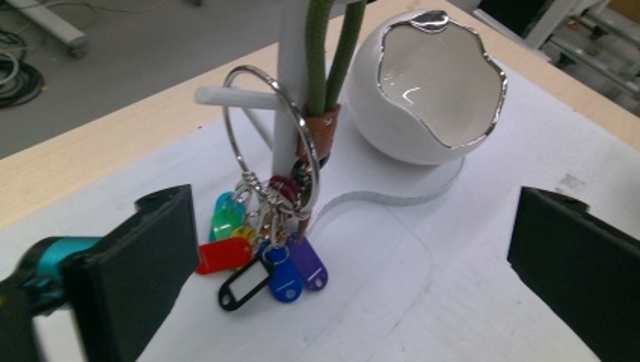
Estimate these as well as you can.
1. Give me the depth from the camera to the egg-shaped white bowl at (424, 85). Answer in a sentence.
Relative to the camera, the egg-shaped white bowl at (424, 85) sits at a depth of 32.2 cm.
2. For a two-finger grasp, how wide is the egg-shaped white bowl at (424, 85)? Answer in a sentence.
Side to side, the width of the egg-shaped white bowl at (424, 85) is about 12.2 cm.
